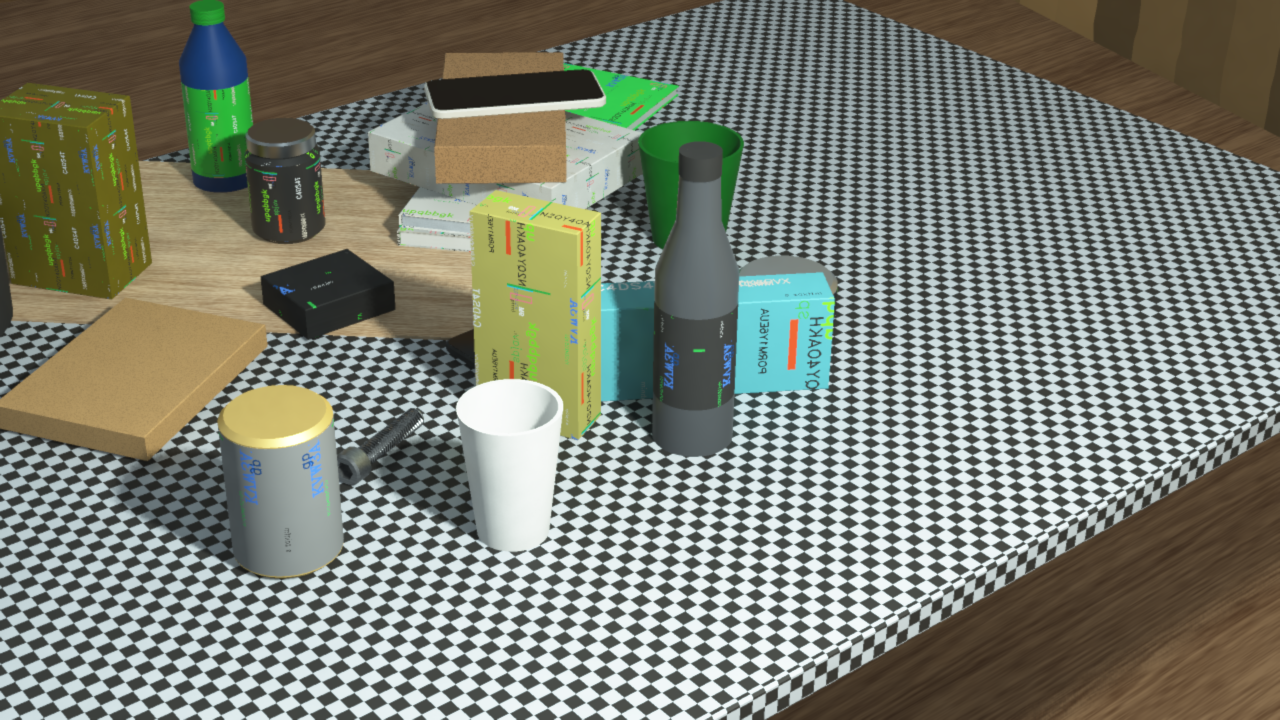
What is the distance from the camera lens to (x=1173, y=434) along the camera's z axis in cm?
142.2

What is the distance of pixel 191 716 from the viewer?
1.14 m

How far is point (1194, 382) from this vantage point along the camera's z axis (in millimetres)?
1488

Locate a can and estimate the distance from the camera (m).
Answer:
(281, 481), 1.214 m

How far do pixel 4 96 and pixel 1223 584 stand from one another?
2.57m

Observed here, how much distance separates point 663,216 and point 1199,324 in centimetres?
45.9

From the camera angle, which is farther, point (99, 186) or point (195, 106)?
point (195, 106)

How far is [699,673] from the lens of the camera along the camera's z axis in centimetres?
117.8

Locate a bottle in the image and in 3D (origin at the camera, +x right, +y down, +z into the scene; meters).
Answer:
[215, 101], at (-0.383, -0.233, 1.712)

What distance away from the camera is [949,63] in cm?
206.3

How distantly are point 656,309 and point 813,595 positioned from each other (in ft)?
0.79

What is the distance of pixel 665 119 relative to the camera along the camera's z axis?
192.2 centimetres

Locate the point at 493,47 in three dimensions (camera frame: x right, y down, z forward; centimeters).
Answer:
(-31.4, -67.0, 407.1)

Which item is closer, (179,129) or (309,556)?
(309,556)

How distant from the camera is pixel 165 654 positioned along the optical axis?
1.19 metres

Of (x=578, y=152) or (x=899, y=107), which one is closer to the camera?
(x=578, y=152)

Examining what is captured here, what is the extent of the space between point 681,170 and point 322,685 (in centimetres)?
41.9

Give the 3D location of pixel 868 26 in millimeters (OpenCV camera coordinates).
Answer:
(260, -379, 2158)

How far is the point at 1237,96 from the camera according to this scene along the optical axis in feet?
12.41
